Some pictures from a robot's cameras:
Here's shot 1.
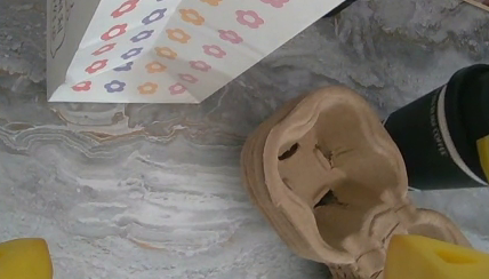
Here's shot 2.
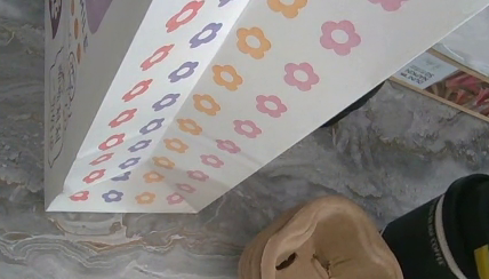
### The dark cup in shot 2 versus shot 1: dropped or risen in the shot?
Dropped.

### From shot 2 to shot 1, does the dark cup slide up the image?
Yes.

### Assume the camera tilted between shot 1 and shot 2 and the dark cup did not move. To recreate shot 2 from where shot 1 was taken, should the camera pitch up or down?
Up.

